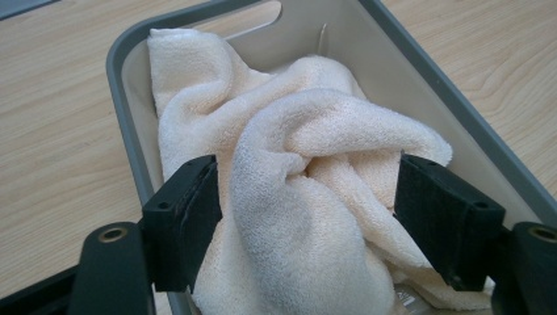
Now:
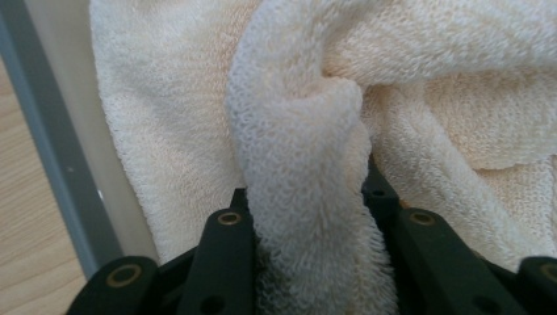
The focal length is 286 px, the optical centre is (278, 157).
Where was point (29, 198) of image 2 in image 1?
[76, 251]
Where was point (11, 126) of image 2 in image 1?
[73, 198]
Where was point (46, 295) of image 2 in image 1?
out of view
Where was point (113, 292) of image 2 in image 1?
on the gripper
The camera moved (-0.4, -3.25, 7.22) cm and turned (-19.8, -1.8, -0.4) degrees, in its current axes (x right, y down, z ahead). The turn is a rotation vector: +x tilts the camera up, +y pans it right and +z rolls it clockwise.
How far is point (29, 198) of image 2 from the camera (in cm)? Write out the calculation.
Same point in image 1: (76, 251)
Lens distortion: small
Corrected for the turn = (76, 251) rotated by (19.8, 1.8, 0.4) degrees = (98, 147)
Disparity in x = 98 - 29 = 69 px
Pixels from centre = 98 - 278 = -180 px
Depth = (focal length * move right - pixels from centre * move ahead) / disparity = (286 * (-0.4) - (-180) * 7.22) / 69 = (-114.4 - (-1299.6)) / 69 = 1185.2 / 69 = 17.2 cm
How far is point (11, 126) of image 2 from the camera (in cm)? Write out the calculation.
Same point in image 1: (73, 198)
Lens distortion: small
Corrected for the turn = (73, 198) rotated by (19.8, 1.8, 0.4) degrees = (84, 97)
Disparity in x = 84 - 11 = 73 px
Pixels from centre = 84 - 278 = -194 px
Depth = (focal length * move right - pixels from centre * move ahead) / disparity = (286 * (-0.4) - (-194) * 7.22) / 73 = (-114.4 - (-1400.68)) / 73 = 1286.28 / 73 = 17.6 cm
